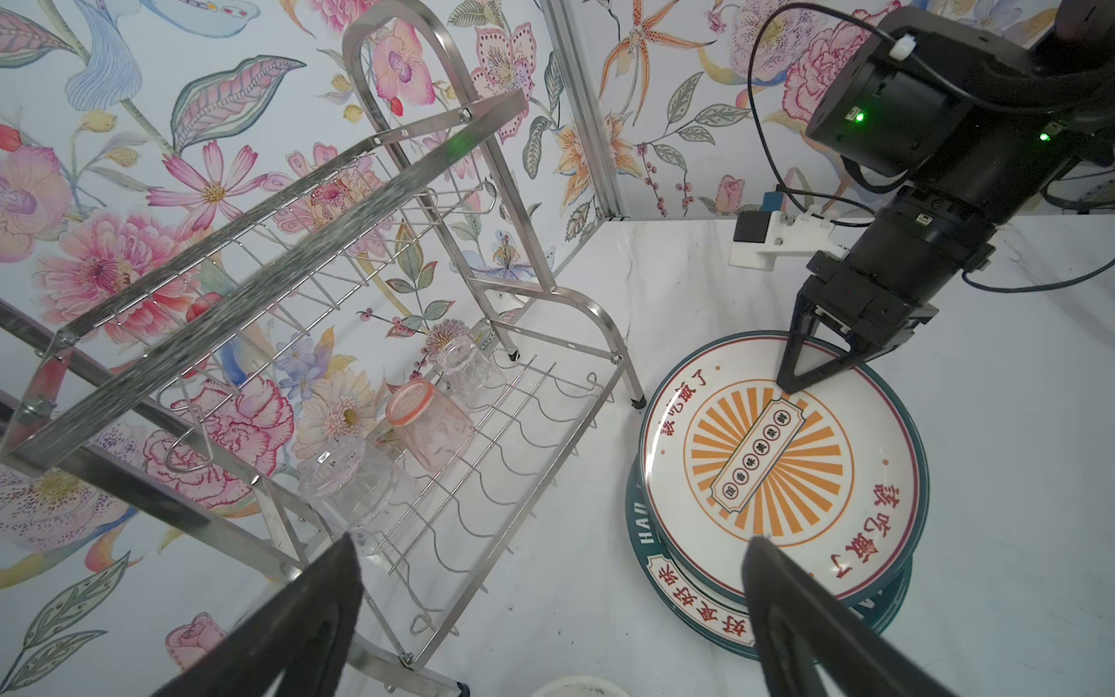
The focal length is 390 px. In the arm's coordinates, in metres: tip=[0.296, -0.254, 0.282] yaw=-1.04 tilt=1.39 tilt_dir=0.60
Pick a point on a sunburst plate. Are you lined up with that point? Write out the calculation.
Sunburst plate: at (779, 459)
Where the gripper would land if lowered straight down: below the picture
Gap right in the picture ≈ 0.110 m
Gap up in the picture ≈ 0.144 m
Picture right, in the arm's axes = (cos(yaw), sin(yaw)) = (cos(-1.04), sin(-1.04)) = (0.506, -0.862)
Picture up, in the arm's axes = (-sin(yaw), cos(yaw)) = (0.862, 0.506)
Move = gap right * picture right + gap up * picture up = 0.110 * (0.506, -0.862) + 0.144 * (0.862, 0.506) = (0.180, -0.022) m
Target = tip + move = (0.296, -0.254) + (0.180, -0.022) = (0.476, -0.276) m
Distance to move = sqrt(0.180^2 + (-0.022)^2) = 0.181 m
Lined up (within 0.02 m)? 0.181 >= 0.02, so no
